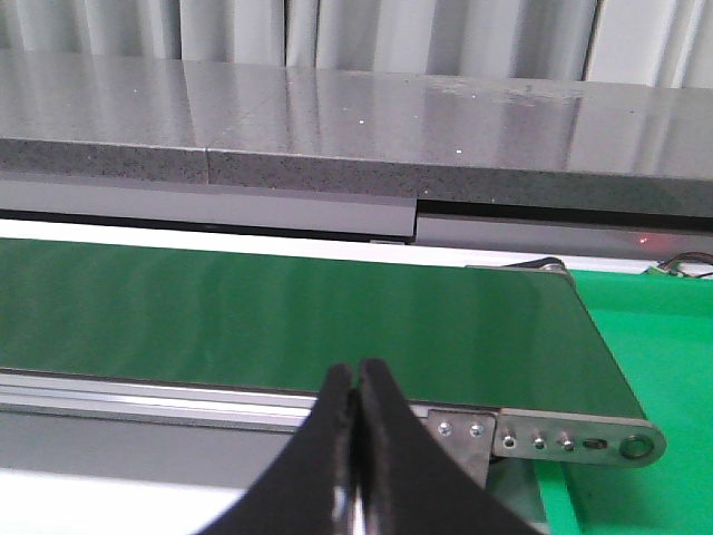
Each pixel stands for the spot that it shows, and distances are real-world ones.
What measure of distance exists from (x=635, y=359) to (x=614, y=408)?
0.173 meters

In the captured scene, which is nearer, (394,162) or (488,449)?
(488,449)

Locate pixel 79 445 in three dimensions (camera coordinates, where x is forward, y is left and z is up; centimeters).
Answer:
(33.4, 16.5, -11.5)

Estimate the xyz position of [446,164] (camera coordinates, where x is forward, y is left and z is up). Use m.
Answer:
(0.551, -0.094, 0.090)

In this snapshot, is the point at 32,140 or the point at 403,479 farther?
the point at 32,140

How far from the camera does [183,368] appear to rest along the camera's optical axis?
11.57 inches

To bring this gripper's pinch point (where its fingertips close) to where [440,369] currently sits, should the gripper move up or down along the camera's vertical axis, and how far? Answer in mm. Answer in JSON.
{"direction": "down", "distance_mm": 31}

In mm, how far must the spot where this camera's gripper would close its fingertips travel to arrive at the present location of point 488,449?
188

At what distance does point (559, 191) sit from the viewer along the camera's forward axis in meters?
0.549

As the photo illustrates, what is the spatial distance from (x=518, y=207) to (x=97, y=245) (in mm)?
409

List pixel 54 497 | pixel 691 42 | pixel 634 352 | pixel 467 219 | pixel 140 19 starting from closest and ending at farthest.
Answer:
1. pixel 54 497
2. pixel 634 352
3. pixel 467 219
4. pixel 691 42
5. pixel 140 19

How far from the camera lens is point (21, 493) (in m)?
0.302

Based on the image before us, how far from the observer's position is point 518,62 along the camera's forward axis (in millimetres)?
1097

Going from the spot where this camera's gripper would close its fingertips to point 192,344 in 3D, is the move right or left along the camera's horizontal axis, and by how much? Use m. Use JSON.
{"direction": "left", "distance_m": 0.094}

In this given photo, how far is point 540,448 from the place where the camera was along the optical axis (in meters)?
0.273

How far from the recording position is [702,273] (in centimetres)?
55.1

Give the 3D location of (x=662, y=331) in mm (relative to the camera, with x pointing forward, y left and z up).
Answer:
(461, -258, -64)

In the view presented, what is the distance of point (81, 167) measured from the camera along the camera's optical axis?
578mm

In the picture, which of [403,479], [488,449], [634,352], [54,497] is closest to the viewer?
[403,479]

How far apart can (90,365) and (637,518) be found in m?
0.304

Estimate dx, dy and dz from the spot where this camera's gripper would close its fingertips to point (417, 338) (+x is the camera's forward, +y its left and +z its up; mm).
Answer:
(209, -35, -18)

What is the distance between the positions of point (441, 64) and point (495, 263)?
0.679 m

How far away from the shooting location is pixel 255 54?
1112mm

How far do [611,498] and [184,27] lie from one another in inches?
43.81

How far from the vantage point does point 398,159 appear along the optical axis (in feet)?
1.835

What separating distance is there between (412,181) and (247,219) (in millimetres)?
187

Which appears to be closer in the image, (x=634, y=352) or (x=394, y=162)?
(x=634, y=352)
